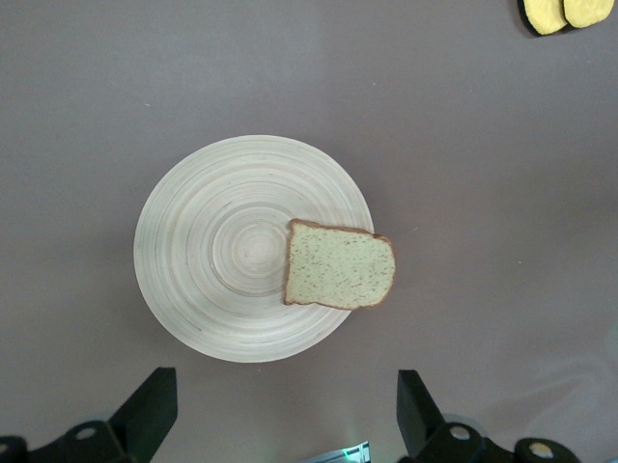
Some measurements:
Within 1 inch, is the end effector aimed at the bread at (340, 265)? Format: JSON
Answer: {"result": false}
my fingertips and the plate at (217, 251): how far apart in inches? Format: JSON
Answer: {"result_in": 13.4}
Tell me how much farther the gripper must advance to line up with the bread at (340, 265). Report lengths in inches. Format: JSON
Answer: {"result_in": 12.8}
